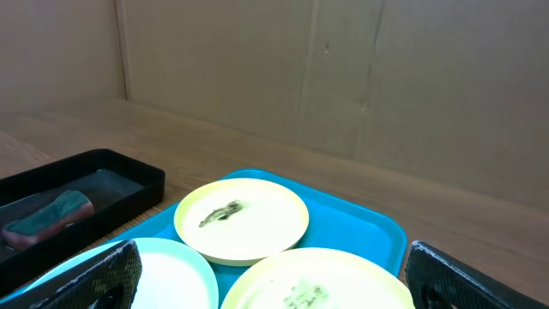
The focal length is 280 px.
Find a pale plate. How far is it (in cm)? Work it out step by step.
Pixel: (358, 286)
Opposite edges: (239, 278), (396, 278)
Size in the image = 396 - 239 = 157 px
True size: about 16.7 cm
Distance = focal length * true size / size in the image = 280 * 16.7 / 157 = 29.8 cm
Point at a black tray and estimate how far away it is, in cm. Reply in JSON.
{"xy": [118, 181], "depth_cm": 48.1}
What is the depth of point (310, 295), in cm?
29.1
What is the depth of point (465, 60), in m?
0.475
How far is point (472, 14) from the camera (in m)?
0.453
